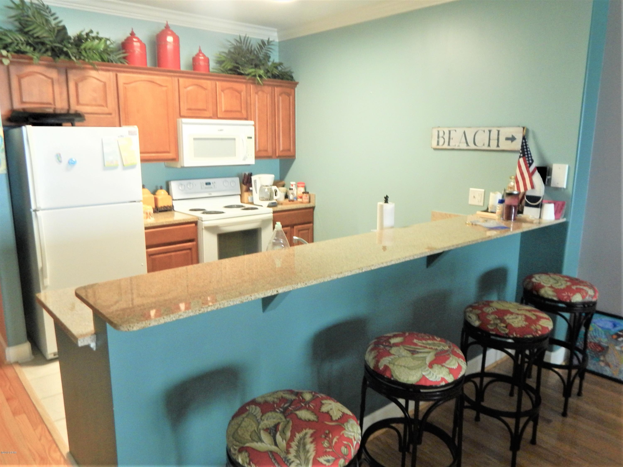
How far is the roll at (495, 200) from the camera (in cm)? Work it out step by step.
Endpoints: (496, 191), (493, 212)
True span: about 15.2 cm
Span in pixels = sqrt((496 - 493)^2 + (212 - 191)^2) = 21 px
Focal length: about 450 px
Depth = focal length * true span / span in pixels = 450 * 15.2 / 21 = 325.7 cm
